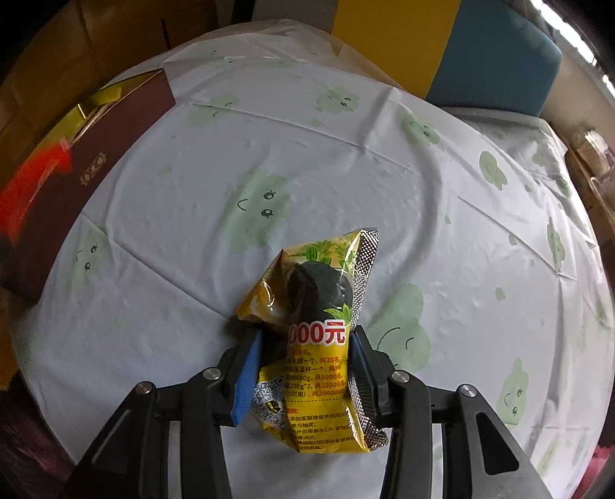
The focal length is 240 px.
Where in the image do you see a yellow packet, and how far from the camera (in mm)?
[319, 334], 93 mm

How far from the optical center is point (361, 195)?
15.9 centimetres

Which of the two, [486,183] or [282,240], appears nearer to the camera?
[282,240]

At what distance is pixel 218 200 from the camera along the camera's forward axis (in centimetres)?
15.0

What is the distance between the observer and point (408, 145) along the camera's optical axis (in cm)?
18.6

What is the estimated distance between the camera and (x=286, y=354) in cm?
9.8

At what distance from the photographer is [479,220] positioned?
0.160 metres

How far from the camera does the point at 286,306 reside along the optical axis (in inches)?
4.21

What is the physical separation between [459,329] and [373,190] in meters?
0.115

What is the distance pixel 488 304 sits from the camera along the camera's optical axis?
0.133m

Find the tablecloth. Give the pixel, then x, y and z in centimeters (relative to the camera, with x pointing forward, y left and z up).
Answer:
(307, 161), at (16.8, -0.2, 8.2)

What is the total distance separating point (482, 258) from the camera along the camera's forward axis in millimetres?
146

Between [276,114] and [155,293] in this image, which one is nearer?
[155,293]

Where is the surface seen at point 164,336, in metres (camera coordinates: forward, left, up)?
(0.115, 0.081, -0.039)

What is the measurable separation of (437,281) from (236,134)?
0.651ft

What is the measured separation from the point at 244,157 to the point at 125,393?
7.37 inches

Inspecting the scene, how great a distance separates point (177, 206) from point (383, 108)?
228mm

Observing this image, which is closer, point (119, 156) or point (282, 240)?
point (282, 240)

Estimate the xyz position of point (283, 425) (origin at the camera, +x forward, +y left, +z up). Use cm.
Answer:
(8.7, 1.0, -6.9)
